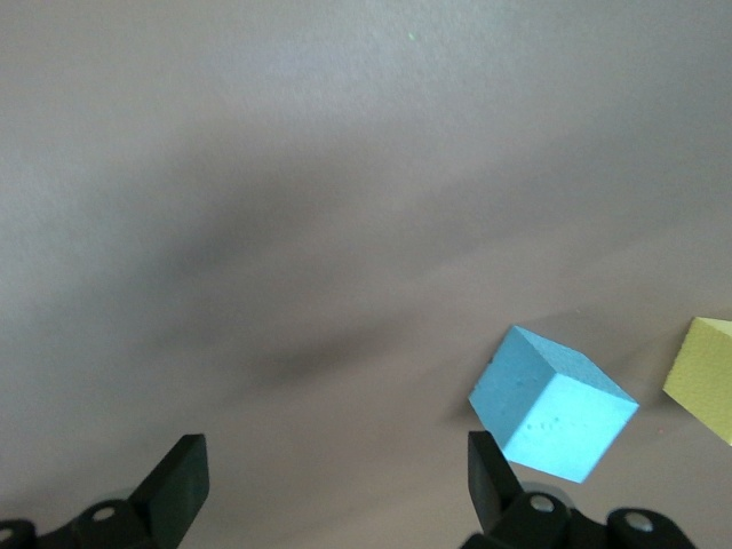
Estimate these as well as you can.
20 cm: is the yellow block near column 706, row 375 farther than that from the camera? yes
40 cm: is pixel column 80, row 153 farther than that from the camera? no
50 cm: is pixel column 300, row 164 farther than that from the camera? no
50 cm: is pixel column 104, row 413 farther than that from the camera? no
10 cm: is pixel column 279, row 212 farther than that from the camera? yes
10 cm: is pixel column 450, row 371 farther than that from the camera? yes
